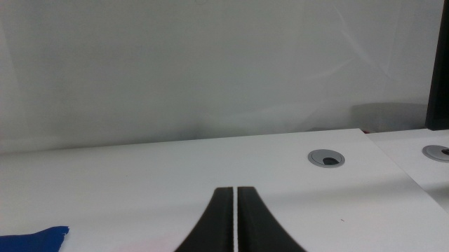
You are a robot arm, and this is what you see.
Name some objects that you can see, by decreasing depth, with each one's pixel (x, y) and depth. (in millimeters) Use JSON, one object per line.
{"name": "gray cable grommet", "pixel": [438, 153], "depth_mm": 555}
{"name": "gray cable grommet", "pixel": [324, 158], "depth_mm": 529}
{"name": "black monitor", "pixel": [437, 118], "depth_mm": 437}

